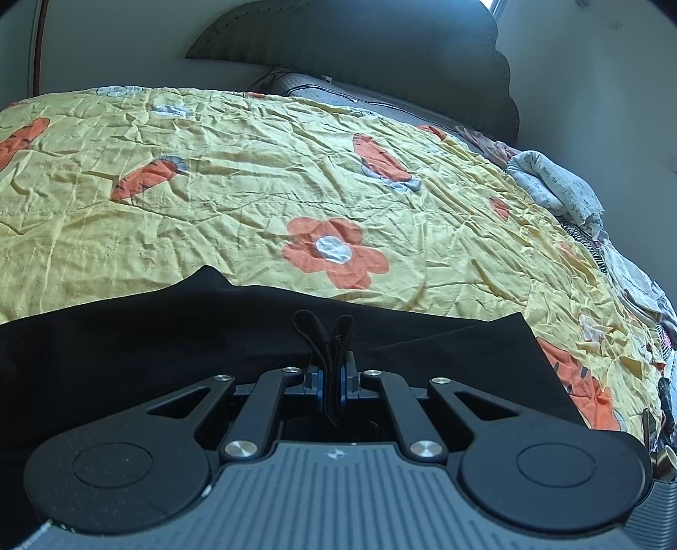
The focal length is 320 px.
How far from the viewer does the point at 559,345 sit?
0.958ft

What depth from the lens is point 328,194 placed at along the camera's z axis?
13.57 inches

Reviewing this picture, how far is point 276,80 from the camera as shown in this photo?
1.04 meters

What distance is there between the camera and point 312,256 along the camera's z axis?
267mm

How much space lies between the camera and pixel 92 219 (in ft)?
0.68

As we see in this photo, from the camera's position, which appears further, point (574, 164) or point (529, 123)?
point (529, 123)

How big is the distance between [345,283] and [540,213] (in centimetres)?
74.6

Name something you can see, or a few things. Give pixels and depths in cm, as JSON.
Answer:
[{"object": "yellow flowered bedspread", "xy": [254, 203], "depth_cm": 29.6}]

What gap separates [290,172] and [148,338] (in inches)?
10.41

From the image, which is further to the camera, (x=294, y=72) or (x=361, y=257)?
(x=294, y=72)

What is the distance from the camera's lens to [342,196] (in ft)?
1.16

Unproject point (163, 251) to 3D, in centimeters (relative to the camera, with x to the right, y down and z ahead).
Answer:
(-12.8, -2.5, 21.5)

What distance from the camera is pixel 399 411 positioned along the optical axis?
0.07 m

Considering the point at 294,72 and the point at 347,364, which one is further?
the point at 294,72

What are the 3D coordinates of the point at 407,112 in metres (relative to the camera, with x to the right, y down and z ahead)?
(0.319, -0.734, 1.187)

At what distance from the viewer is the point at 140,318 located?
0.15 meters

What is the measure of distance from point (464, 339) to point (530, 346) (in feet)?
0.28

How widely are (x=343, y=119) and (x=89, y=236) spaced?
0.57 meters
